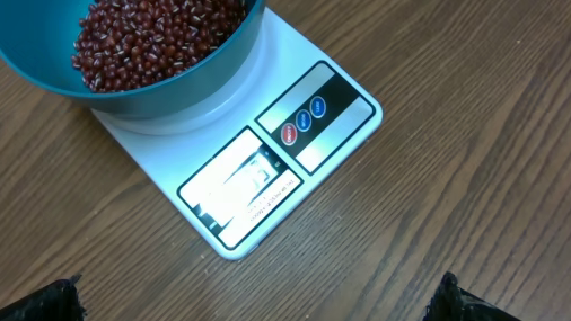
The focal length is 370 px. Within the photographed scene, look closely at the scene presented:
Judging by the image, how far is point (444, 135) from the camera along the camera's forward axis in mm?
271

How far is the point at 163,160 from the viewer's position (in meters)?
0.25

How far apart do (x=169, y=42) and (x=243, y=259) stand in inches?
6.00

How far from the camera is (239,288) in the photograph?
239 millimetres

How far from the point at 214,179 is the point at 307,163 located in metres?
0.06

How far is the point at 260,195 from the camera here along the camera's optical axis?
9.57 inches

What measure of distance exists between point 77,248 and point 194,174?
0.10 metres

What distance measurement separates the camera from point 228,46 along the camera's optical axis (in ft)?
0.60

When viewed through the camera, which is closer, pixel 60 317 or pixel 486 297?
pixel 60 317

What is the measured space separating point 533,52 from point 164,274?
31.8 centimetres

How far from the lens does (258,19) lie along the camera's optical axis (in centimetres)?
20.4

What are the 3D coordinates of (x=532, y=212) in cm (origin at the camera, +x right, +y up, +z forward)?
(16.3, -3.5, 25.2)

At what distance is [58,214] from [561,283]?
34.4 cm

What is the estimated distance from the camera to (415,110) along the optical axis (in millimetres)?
278

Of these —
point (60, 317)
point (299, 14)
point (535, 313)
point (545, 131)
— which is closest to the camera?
point (60, 317)

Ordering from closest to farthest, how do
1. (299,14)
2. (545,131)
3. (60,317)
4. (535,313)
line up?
1. (60,317)
2. (535,313)
3. (545,131)
4. (299,14)

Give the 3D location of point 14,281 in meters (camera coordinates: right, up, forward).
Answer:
(-0.194, -0.086, 0.244)

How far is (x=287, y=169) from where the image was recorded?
0.25m

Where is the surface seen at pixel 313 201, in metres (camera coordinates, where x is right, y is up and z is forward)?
(0.019, -0.029, 0.258)

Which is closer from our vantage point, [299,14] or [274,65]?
[274,65]

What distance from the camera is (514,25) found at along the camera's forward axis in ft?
0.98

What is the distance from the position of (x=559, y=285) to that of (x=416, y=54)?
18.4cm

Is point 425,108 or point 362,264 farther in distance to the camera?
point 425,108
